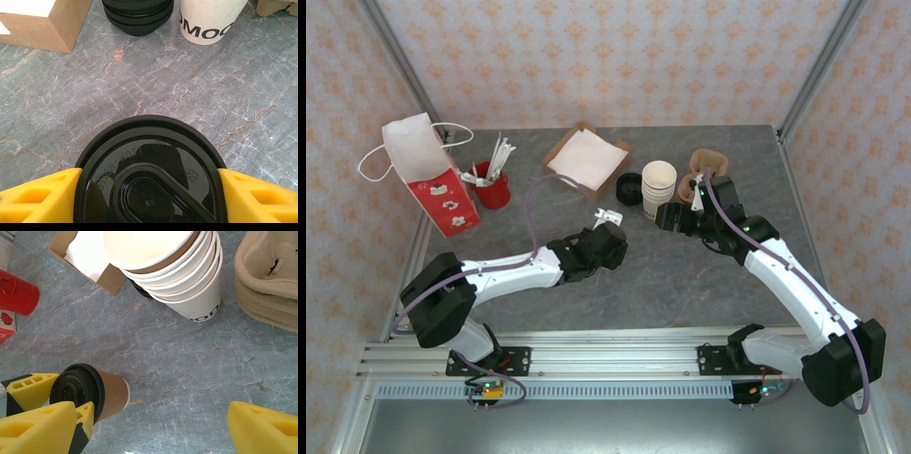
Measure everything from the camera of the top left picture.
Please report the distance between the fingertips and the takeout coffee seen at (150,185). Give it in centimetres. About 0.8 cm
